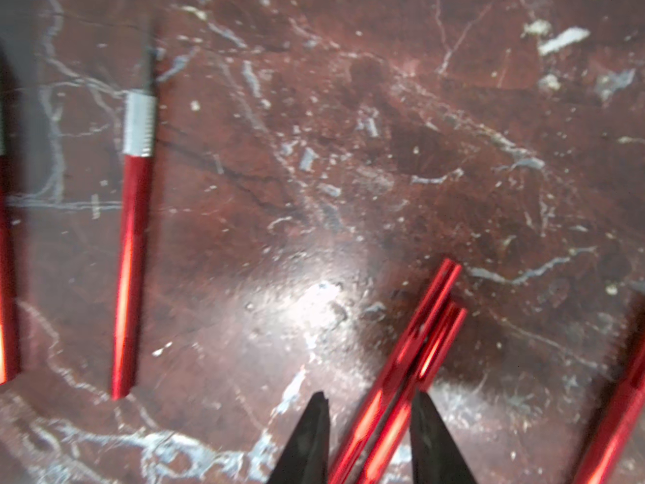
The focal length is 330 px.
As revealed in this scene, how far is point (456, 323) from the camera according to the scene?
10.6cm

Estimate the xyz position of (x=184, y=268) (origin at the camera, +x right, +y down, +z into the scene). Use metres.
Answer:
(-0.052, 0.009, 0.137)

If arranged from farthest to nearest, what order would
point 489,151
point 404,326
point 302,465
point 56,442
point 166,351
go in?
point 56,442
point 166,351
point 404,326
point 489,151
point 302,465

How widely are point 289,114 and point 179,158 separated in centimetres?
4.5

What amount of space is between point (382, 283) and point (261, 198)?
0.165ft

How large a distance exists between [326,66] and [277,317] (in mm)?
83

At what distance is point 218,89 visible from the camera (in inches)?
4.60

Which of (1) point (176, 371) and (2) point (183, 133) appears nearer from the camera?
(2) point (183, 133)

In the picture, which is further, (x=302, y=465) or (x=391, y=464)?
(x=391, y=464)

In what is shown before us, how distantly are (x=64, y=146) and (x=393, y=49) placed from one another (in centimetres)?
13.1

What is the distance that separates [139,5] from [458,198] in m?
0.125

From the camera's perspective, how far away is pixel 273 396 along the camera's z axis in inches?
5.38

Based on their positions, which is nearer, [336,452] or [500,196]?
[500,196]

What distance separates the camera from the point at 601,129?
0.271 feet

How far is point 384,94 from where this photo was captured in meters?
0.100

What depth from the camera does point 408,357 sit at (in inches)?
4.42

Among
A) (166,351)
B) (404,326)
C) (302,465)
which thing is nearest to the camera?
(302,465)

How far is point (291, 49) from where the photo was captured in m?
0.106

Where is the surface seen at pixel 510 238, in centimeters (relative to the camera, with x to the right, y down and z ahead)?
(5.9, -0.1, 9.7)

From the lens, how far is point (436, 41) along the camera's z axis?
9.2cm

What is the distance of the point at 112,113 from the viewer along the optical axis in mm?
132

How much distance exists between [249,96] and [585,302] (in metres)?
0.125

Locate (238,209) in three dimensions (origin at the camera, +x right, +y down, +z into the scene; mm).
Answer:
(-29, -11, 124)
